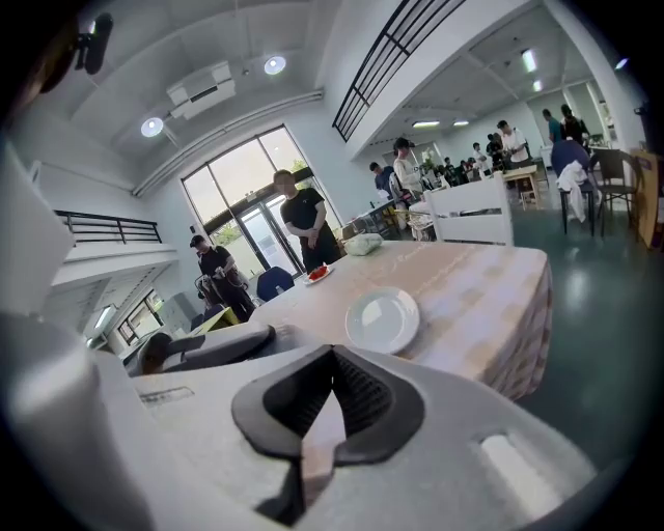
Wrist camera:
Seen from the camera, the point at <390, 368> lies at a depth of 70 millimeters.
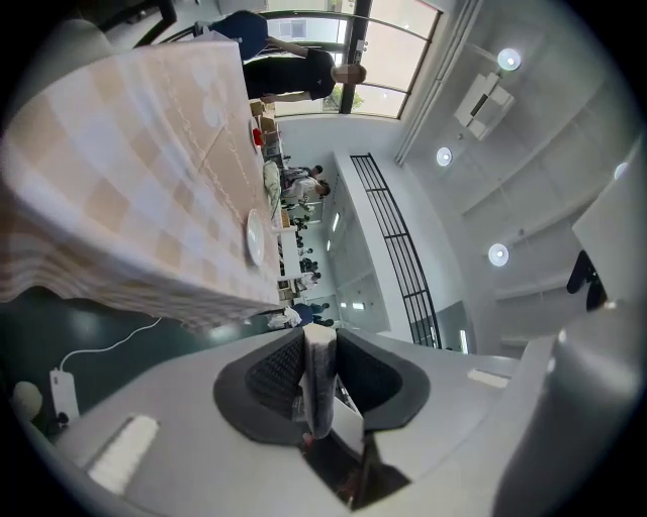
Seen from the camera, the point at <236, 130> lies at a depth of 301 millimeters.
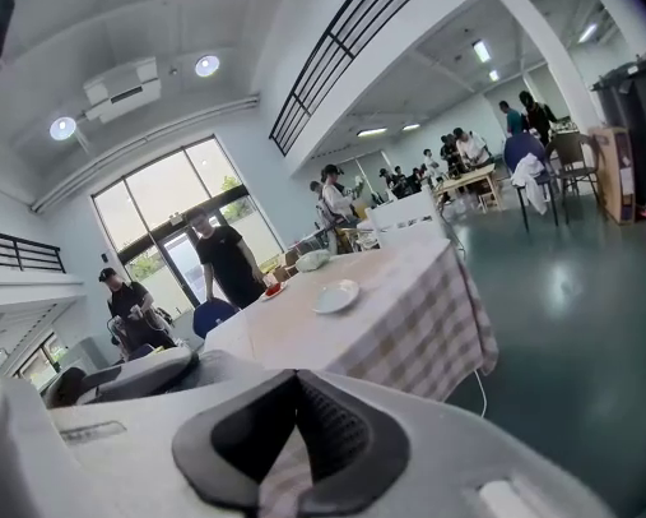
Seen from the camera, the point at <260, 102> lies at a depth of 4110 millimeters.
